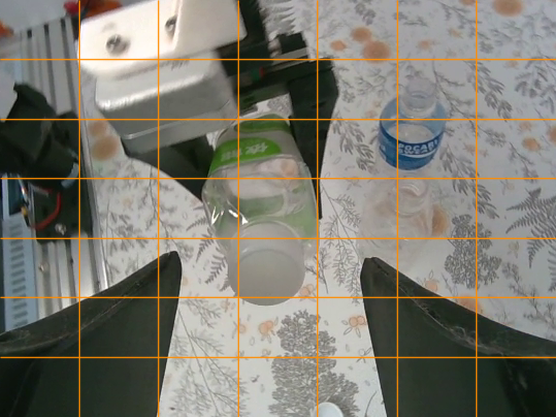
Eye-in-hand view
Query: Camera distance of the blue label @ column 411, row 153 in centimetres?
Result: 38.7
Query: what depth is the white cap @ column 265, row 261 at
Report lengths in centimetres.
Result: 16.3
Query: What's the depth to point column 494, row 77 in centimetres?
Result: 53.6
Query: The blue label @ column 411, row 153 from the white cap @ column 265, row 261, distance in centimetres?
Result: 27.0
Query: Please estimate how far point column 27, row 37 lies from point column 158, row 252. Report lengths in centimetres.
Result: 48.2
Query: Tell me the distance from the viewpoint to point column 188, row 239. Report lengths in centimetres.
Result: 49.2
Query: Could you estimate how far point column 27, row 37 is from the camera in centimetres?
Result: 68.1
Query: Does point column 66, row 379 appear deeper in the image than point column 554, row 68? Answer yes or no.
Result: no
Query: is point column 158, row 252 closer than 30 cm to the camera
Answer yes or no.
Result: no
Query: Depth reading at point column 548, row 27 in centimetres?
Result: 56.0
